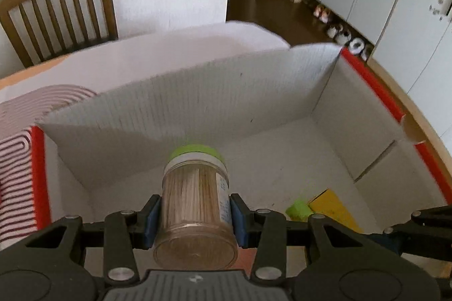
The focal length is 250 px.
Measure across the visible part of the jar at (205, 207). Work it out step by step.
True span ~ 3.6 cm
Edges: (161, 207), (230, 207)
Apparent span = 230 - 161 = 69 px
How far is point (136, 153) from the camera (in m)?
0.21
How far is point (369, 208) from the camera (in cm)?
21.6
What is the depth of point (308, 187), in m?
0.23
